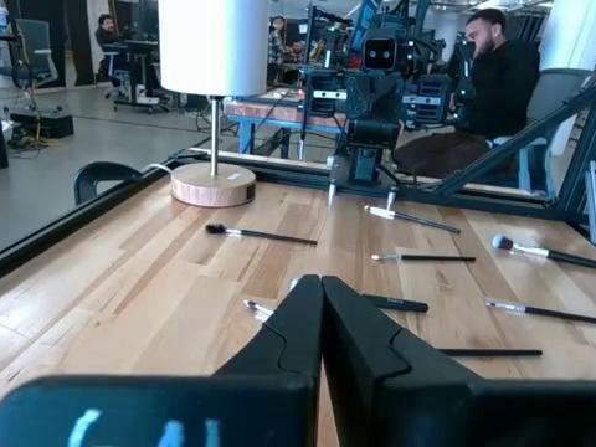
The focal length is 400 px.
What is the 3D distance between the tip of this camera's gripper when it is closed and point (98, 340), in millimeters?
290

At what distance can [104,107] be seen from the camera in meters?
5.663

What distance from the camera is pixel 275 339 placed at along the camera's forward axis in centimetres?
6.8

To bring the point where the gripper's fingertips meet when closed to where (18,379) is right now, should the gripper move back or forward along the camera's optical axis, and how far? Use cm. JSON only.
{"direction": "forward", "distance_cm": 17.5}

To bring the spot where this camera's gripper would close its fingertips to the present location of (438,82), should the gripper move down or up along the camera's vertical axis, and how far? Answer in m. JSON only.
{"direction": "up", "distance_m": 0.205}

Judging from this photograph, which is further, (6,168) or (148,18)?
(148,18)

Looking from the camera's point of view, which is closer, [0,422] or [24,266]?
[0,422]

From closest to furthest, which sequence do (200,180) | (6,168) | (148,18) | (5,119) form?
(200,180)
(6,168)
(5,119)
(148,18)

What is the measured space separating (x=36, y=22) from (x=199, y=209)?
212.27 inches

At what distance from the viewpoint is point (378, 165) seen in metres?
0.734

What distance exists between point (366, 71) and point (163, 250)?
354 millimetres

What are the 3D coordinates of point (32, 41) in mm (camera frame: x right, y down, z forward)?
(-3085, -2117, 4597)

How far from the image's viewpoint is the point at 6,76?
4.568 metres

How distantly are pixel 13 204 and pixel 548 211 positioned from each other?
3.301 metres

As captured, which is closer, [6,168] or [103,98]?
[6,168]

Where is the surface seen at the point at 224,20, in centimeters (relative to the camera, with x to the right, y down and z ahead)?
(-9.8, -27.0, 53.5)

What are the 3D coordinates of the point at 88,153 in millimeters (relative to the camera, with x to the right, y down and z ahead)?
(-2169, -727, 4116)

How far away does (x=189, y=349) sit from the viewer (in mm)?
329

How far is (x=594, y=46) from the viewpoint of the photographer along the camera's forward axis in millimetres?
2442

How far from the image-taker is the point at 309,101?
588 millimetres

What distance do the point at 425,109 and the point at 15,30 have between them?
216.15 inches

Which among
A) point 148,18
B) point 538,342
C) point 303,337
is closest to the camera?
point 303,337

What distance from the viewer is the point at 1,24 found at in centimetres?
443.4

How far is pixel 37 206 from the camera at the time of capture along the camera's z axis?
284.5 centimetres

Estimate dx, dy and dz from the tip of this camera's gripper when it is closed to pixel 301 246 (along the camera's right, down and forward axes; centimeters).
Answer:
(-0.4, 1.0, 41.8)

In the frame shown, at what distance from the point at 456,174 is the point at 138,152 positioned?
4.063 meters

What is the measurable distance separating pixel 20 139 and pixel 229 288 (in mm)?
4849
